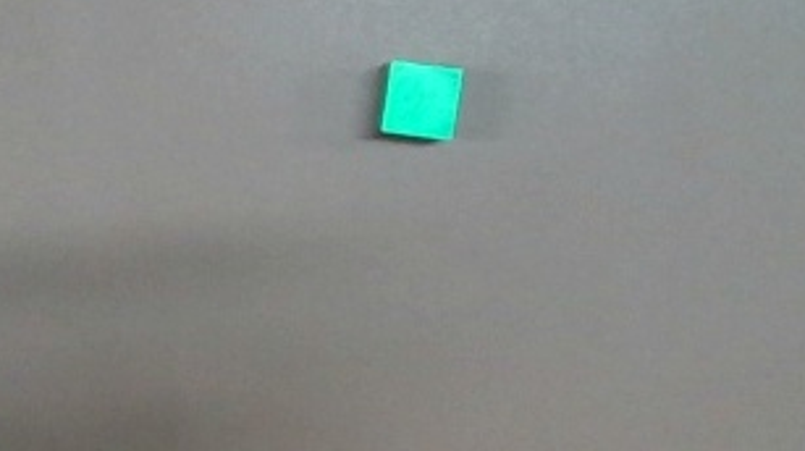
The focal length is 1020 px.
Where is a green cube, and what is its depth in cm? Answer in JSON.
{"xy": [423, 93], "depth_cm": 49.8}
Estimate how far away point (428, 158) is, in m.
0.53
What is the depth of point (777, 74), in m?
0.51
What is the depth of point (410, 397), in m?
0.56
